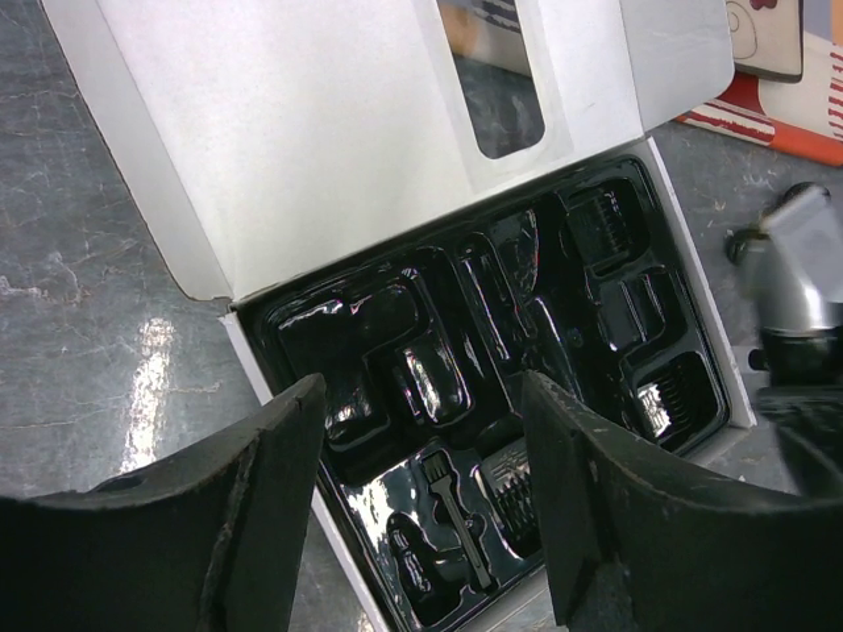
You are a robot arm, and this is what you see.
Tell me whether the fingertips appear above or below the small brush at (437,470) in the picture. above
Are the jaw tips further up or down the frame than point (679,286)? down
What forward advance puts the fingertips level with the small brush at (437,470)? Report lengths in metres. 0.030 metres
